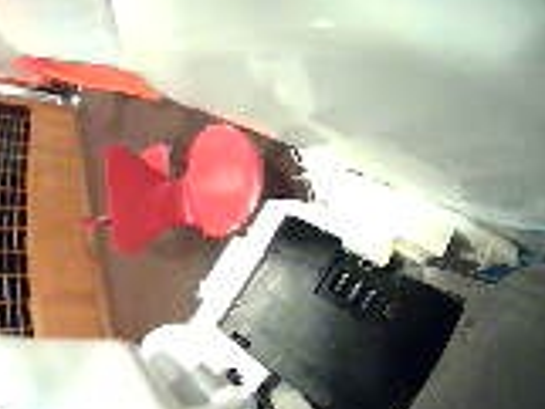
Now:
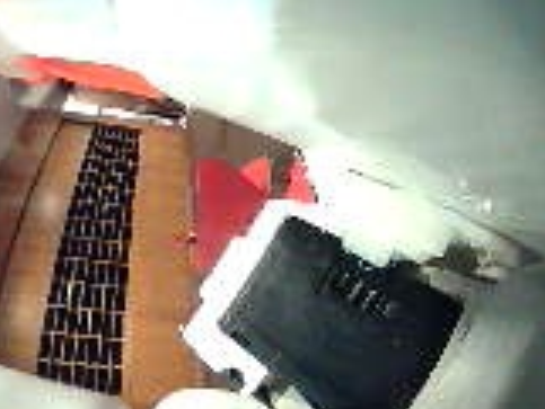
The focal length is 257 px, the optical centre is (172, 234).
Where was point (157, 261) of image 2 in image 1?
[55, 245]
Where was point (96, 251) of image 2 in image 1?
out of view
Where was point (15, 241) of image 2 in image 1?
out of view
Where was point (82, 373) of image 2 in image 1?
hidden
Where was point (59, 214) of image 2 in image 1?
out of view
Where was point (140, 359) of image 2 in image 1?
hidden
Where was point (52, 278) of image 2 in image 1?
out of view
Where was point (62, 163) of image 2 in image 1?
out of view
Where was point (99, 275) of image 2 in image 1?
out of view
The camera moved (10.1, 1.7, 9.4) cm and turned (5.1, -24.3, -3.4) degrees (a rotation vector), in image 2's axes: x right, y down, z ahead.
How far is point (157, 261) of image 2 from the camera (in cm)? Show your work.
Match in image 1: (55, 245)
Lens distortion: too large to triangulate
Estimated depth ≈ 310.0 cm
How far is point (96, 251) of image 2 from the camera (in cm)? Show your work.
Match in image 1: out of view, so can't triangulate
Estimated depth ≈ 297.8 cm
